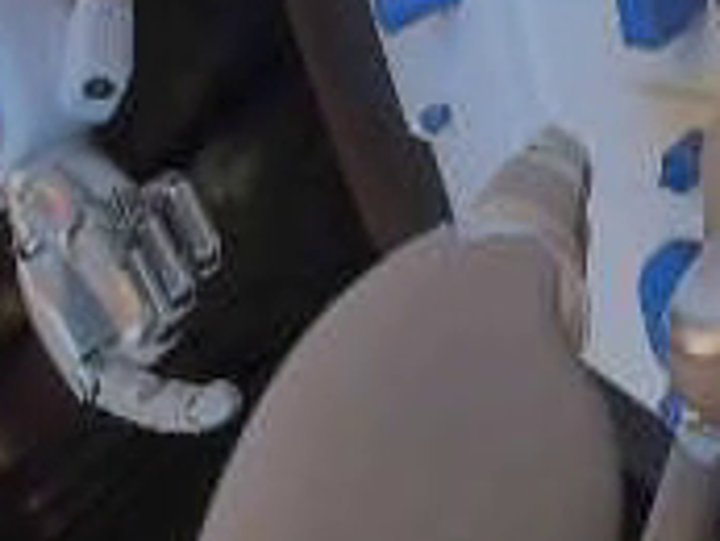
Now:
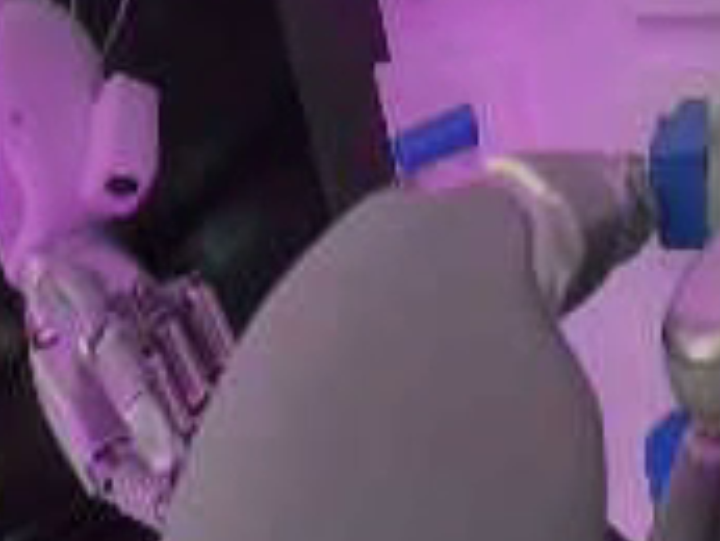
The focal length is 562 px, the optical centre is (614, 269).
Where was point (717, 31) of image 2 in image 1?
out of view
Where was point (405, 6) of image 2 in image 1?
out of view
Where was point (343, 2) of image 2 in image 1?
out of view
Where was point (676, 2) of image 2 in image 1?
out of view
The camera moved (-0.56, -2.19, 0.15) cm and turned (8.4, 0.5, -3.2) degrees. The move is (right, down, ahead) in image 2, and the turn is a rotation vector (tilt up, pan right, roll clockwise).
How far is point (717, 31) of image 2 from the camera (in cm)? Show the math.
Match in image 1: out of view, so can't triangulate
Estimated depth ≈ 14.7 cm
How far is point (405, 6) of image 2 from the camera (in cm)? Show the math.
Match in image 1: out of view, so can't triangulate
Estimated depth ≈ 27.0 cm
